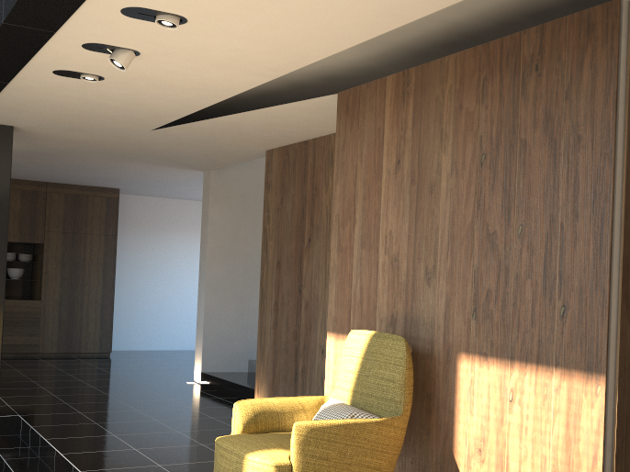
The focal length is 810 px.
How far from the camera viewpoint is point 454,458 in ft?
14.4

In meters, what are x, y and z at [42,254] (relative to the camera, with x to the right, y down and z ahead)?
(-4.22, 0.29, 12.52)

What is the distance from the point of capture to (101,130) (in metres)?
7.69

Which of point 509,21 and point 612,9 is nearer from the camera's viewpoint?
point 612,9

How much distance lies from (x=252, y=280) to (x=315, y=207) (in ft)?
10.3

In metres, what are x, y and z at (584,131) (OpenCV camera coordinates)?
(1.24, -0.48, 3.78)

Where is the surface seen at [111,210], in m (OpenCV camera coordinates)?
(-3.26, -0.40, 13.01)

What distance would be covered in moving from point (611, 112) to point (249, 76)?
249cm

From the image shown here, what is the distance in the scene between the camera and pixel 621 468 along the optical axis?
3.60 metres

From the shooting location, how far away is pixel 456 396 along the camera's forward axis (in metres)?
4.42

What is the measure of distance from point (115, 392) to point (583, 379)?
258 inches

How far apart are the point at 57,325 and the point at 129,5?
9378 millimetres

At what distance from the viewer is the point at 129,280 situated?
14031mm

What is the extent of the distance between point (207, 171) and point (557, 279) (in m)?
7.05

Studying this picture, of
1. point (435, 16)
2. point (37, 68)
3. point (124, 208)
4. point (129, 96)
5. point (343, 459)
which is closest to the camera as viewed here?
point (343, 459)

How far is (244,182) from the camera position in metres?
10.4

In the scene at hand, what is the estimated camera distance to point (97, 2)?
4003 millimetres

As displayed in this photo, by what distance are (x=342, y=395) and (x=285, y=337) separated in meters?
3.10

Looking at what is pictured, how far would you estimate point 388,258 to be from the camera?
5060mm

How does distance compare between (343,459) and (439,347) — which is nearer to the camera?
(343,459)

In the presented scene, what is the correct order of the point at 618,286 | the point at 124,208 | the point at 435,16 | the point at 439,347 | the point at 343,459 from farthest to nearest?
the point at 124,208, the point at 435,16, the point at 439,347, the point at 343,459, the point at 618,286

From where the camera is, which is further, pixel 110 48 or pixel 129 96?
pixel 129 96

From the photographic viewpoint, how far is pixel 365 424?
4.18 meters
